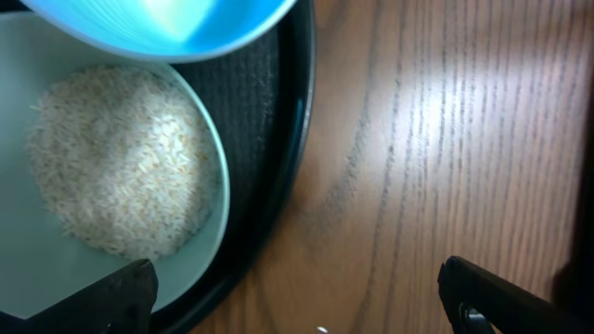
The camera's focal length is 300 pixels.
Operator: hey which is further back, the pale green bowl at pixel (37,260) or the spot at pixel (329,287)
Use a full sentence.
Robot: Out of the pale green bowl at pixel (37,260) and the spot at pixel (329,287), the one further from the camera is the spot at pixel (329,287).
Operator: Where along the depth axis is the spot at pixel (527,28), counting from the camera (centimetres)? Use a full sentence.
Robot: The distance from the camera to the spot at pixel (527,28) is 15.9 centimetres.
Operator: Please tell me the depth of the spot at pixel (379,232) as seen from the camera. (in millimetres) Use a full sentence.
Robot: Looking through the camera, the spot at pixel (379,232) is about 176 millimetres away.
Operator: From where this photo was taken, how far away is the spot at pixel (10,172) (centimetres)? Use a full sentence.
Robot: The camera sees the spot at pixel (10,172) at a depth of 14.1 centimetres.
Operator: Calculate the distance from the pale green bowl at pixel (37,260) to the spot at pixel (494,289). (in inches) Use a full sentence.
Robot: The distance of the pale green bowl at pixel (37,260) from the spot at pixel (494,289) is about 6.9 inches.
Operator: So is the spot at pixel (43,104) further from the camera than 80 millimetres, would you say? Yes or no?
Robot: Yes.
